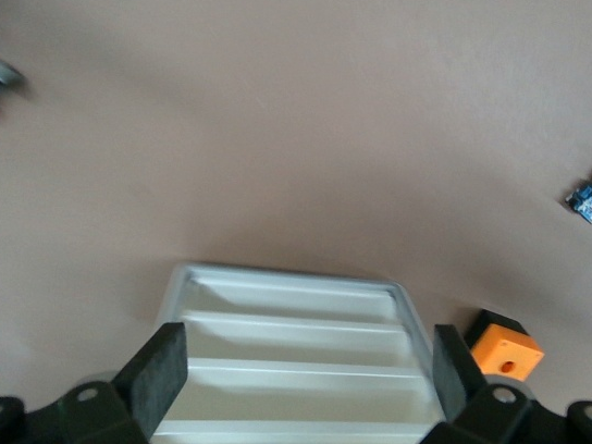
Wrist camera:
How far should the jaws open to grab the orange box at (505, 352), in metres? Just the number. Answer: 0.081
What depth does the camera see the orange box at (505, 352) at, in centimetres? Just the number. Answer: 55.6
